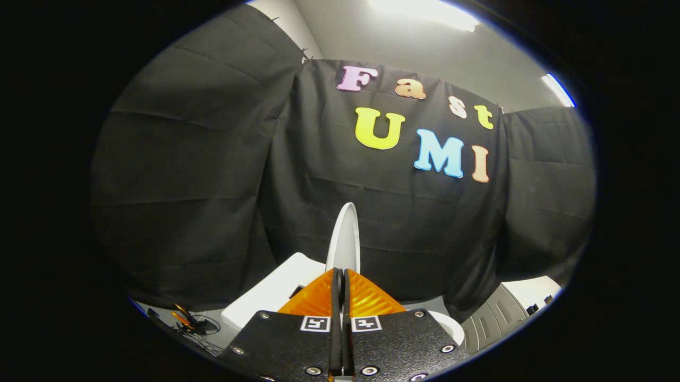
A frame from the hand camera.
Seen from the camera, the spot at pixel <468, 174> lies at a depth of 100.8 centimetres.
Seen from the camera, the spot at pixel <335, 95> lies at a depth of 103.1 centimetres.
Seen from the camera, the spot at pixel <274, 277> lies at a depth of 35.2 centimetres.
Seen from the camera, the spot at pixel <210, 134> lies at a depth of 56.6 centimetres.
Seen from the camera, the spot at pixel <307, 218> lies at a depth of 102.4 centimetres.
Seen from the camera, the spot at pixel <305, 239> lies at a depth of 101.7 centimetres.
